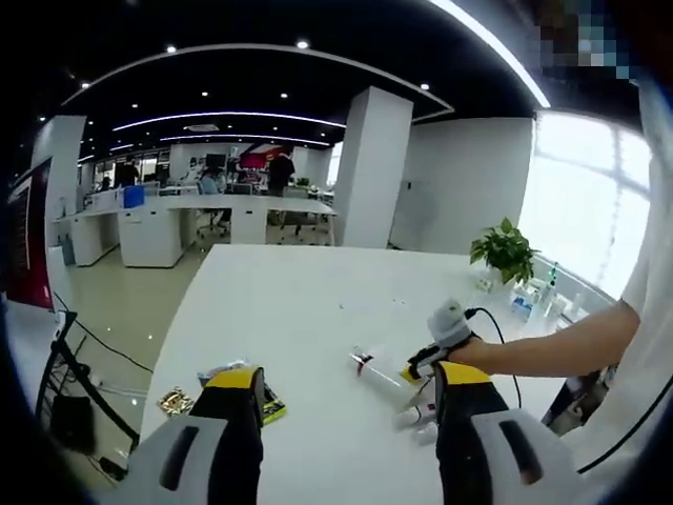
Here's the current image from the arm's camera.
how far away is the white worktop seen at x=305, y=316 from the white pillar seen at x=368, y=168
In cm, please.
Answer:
Approximately 255 centimeters.
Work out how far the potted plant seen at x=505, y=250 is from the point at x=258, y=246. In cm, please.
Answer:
They're about 120 centimeters apart.
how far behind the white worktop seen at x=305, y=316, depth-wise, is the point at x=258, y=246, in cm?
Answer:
The point at x=258, y=246 sits 45 centimeters further back.
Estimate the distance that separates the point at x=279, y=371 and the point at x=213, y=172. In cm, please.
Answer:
That's roughly 371 centimeters.
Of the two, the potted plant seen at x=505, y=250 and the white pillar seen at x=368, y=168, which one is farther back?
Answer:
The white pillar is more distant.
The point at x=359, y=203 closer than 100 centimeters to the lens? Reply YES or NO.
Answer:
NO
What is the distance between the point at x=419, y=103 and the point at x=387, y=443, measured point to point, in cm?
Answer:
Looks like 382 centimeters.
